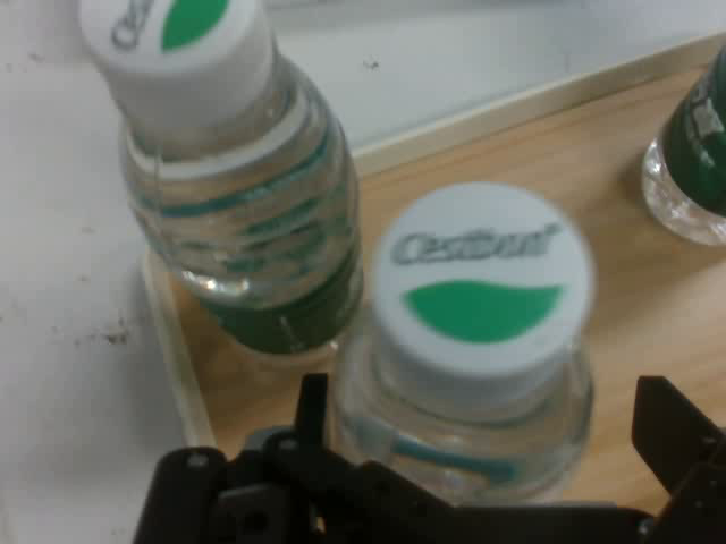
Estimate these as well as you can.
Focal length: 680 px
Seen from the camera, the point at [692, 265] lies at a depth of 11 in.
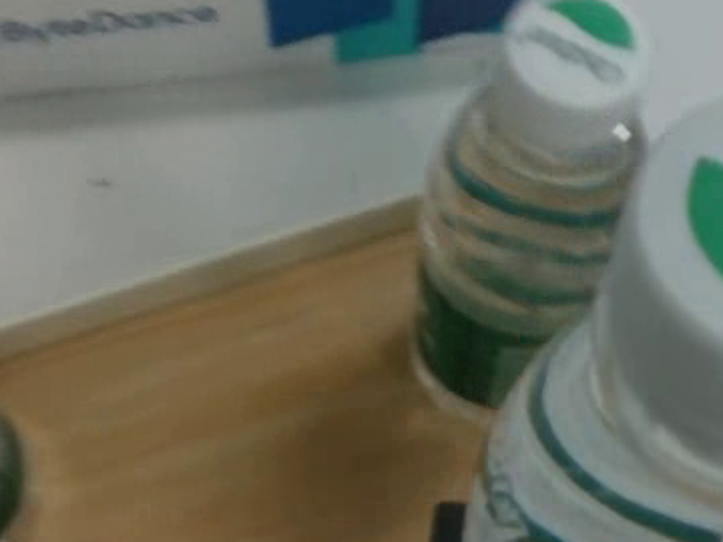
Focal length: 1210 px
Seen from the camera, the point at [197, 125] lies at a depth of 18 in.
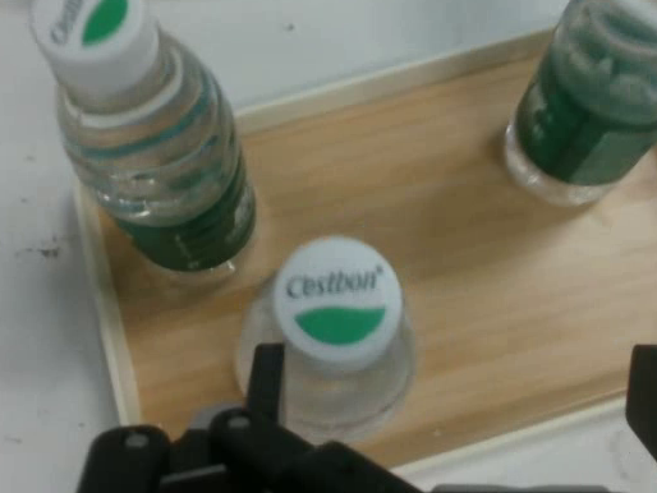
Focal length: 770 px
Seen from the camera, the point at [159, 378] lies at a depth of 14 in.
